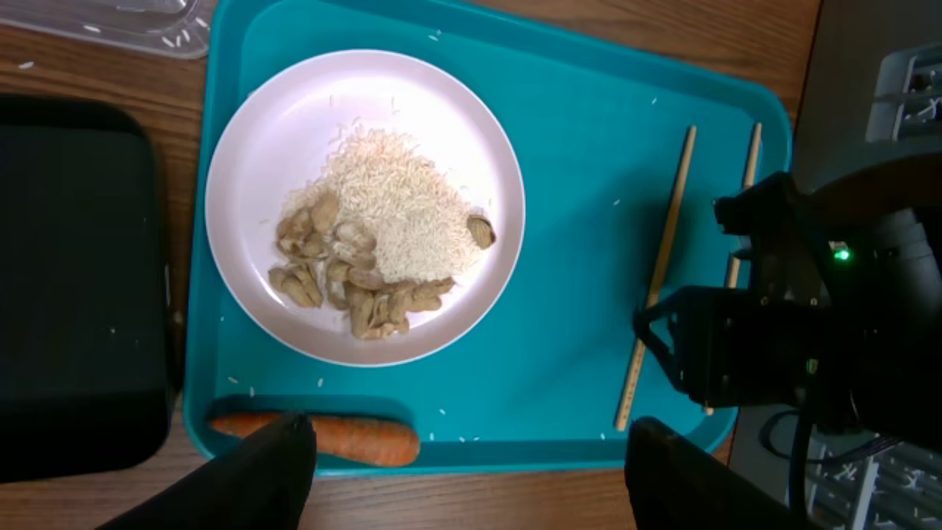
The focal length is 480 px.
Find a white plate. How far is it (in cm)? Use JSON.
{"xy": [374, 89], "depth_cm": 28.3}
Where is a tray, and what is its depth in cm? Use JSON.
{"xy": [596, 103], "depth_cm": 33.3}
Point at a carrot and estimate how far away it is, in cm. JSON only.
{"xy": [377, 442], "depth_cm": 30.2}
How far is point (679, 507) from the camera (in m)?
0.073
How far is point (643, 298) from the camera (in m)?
0.368
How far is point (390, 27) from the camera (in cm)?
28.8
